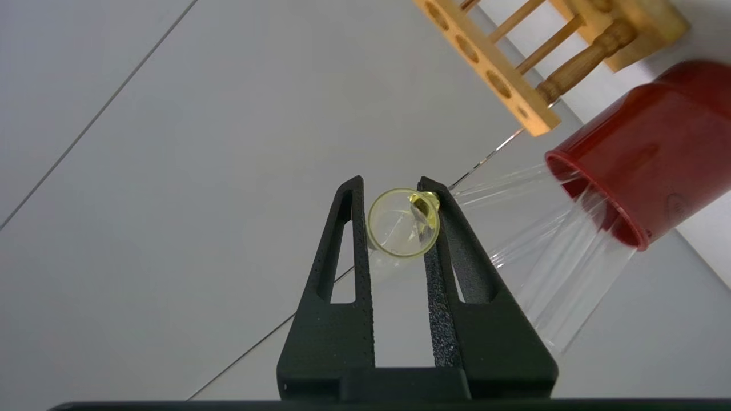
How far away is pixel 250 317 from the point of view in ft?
1.679

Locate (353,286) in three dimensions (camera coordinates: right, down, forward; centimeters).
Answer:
(-1.1, 10.9, 48.0)

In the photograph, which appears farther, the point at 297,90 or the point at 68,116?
the point at 68,116

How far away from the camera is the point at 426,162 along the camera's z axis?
1.473 ft

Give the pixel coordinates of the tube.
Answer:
(402, 223)

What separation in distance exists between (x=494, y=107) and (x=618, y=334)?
0.306m

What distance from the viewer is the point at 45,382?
580mm

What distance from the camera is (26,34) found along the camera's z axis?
1.613ft

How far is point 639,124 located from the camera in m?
0.204

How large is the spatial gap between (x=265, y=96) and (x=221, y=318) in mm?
313

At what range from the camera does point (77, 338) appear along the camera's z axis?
1.834ft

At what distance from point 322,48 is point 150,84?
0.240m

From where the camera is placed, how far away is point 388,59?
44.5 cm

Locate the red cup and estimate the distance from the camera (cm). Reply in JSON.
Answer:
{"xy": [646, 148], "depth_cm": 19.9}

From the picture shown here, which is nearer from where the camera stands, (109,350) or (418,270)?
(418,270)

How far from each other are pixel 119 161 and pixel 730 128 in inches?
24.29

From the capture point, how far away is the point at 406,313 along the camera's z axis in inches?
18.69

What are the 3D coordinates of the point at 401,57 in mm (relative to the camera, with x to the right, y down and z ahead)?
(47, -175, 442)

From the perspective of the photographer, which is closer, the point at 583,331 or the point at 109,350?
the point at 583,331
